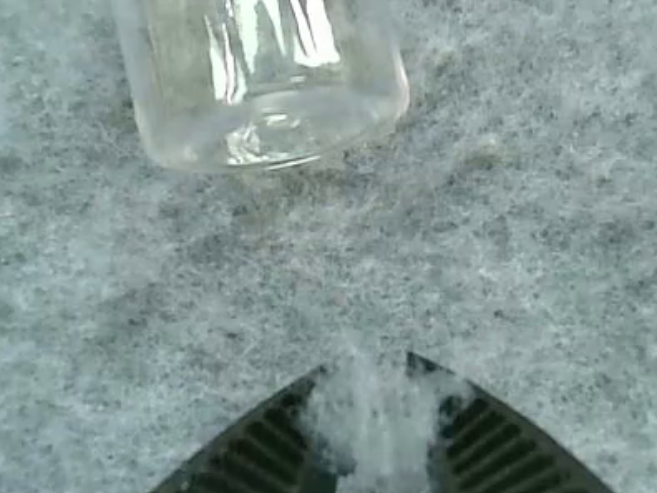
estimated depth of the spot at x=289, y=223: 5.4 inches
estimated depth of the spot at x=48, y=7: 5.9 inches
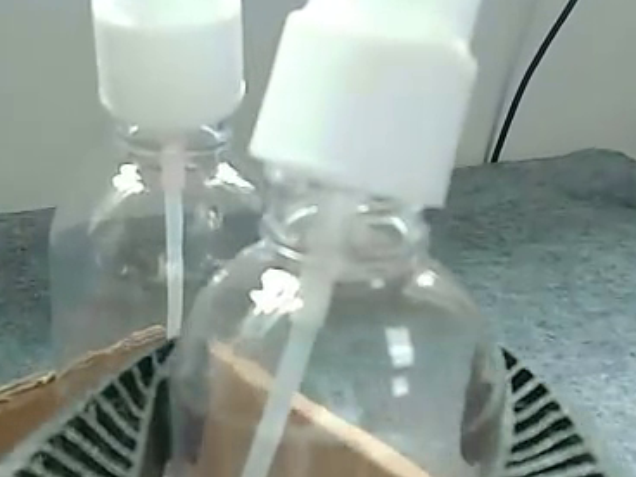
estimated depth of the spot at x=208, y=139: 4.6 inches
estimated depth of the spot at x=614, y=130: 18.8 inches
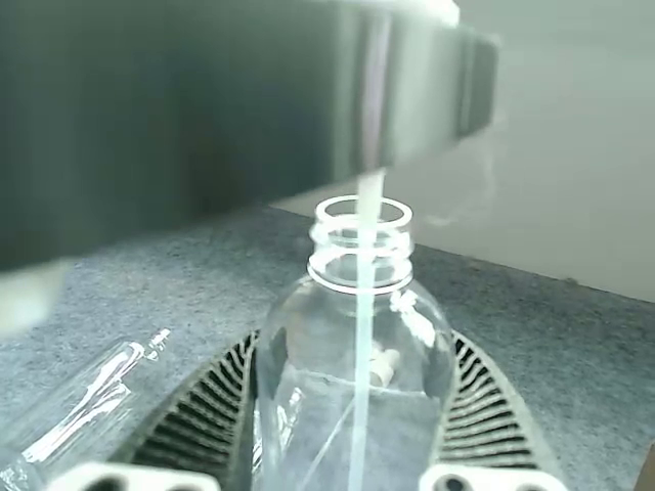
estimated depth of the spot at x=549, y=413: 11.5 inches
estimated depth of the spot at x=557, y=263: 17.5 inches
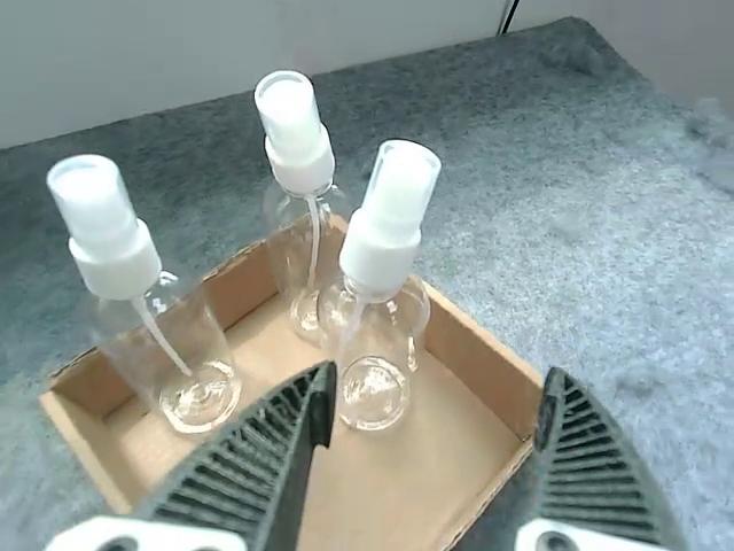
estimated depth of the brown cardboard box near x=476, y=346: 9.3 inches
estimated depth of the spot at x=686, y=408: 10.1 inches
